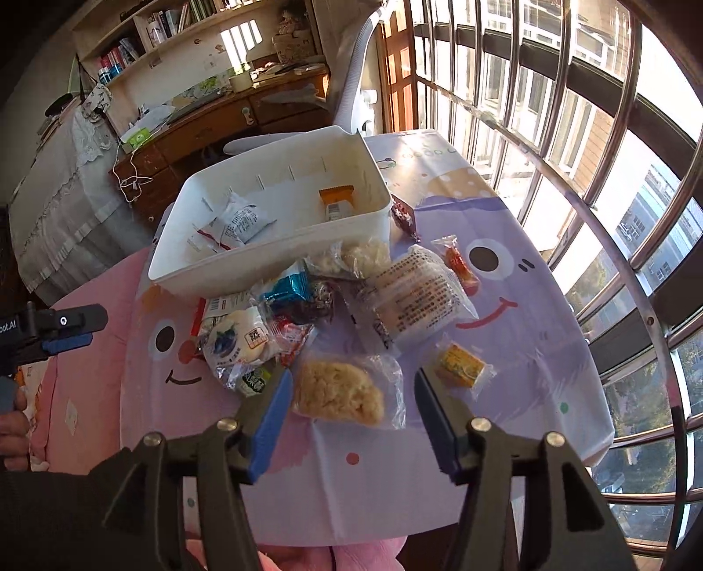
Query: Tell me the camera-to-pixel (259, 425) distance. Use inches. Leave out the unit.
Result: 3.0
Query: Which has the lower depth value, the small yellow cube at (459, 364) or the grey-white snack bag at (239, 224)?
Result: small yellow cube
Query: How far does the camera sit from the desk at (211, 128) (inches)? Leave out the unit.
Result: 34.4
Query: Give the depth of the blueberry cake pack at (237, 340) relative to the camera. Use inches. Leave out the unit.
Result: 9.4
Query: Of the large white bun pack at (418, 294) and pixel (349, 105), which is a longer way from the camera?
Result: pixel (349, 105)
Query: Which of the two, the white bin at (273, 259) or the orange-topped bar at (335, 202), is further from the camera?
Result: orange-topped bar
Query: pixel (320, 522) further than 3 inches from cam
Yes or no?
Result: yes
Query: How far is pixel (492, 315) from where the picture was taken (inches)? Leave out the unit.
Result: 10.8
